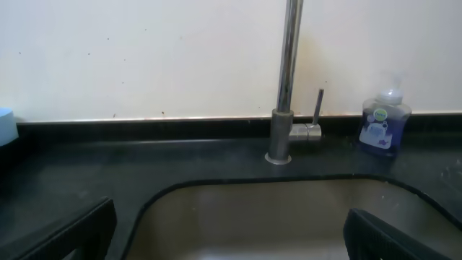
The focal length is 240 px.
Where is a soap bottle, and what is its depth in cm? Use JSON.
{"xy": [385, 112], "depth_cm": 44.4}
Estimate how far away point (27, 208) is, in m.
0.340
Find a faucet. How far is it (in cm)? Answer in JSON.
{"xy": [287, 132], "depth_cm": 41.7}
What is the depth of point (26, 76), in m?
0.454
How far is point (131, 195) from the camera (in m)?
0.364
